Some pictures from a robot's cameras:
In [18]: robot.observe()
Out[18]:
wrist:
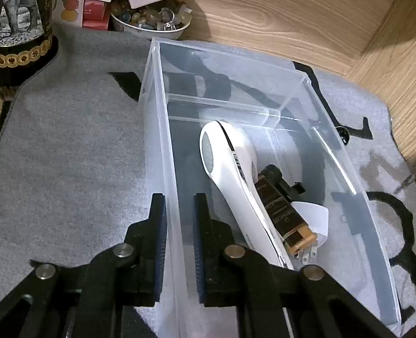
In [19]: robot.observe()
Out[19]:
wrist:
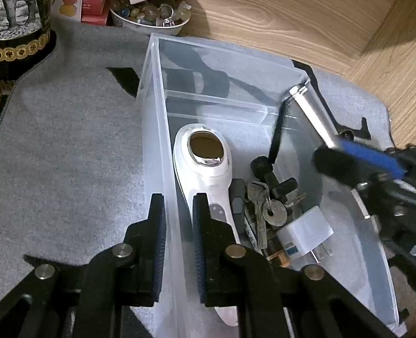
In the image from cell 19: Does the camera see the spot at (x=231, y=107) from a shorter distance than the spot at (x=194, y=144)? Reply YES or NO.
NO

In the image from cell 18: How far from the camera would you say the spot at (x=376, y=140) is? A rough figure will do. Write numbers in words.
Thirty-eight centimetres

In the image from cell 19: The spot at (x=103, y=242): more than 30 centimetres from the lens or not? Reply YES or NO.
NO

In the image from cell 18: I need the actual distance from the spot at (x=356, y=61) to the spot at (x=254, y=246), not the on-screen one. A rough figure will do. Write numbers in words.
Fifty-two centimetres

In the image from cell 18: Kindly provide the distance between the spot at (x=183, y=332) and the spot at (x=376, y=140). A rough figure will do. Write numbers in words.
Forty-four centimetres

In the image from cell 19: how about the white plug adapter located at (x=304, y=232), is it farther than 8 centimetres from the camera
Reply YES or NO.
YES

